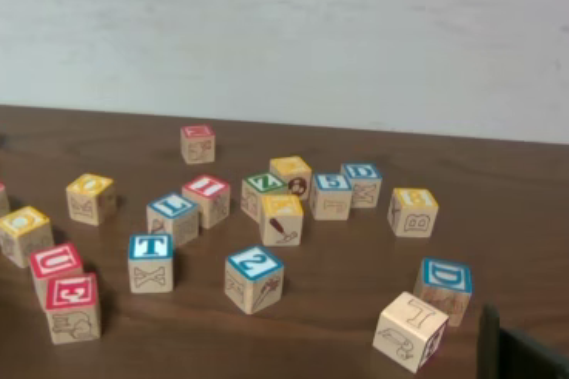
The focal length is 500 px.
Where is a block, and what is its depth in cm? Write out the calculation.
Pixel: (410, 321)
Endpoints: (392, 358), (425, 304)
Size in pixels = √((425 − 392)² + (358 − 304)²) = 63 px
Physical size ≈ 3.9 cm
Depth = focal length × physical size / size in pixels = 500 × 3.9 / 63 = 31.0 cm
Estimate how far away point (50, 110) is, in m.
0.638
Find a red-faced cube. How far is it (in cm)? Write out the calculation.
Pixel: (205, 191)
Endpoints: (198, 177), (223, 219)
Size in pixels = √((223 − 198)² + (219 − 177)²) = 49 px
Physical size ≈ 4.2 cm
Depth = focal length × physical size / size in pixels = 500 × 4.2 / 49 = 42.9 cm
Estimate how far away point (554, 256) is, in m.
0.406
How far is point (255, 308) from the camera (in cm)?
34.0
